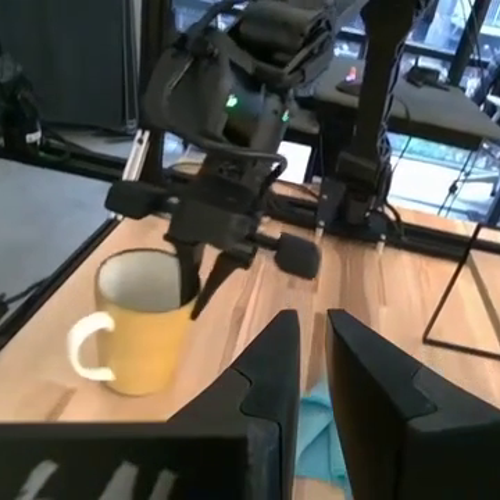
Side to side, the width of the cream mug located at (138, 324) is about 8 cm.
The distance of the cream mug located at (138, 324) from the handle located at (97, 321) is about 3 cm.
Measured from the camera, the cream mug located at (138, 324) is 38 cm away.
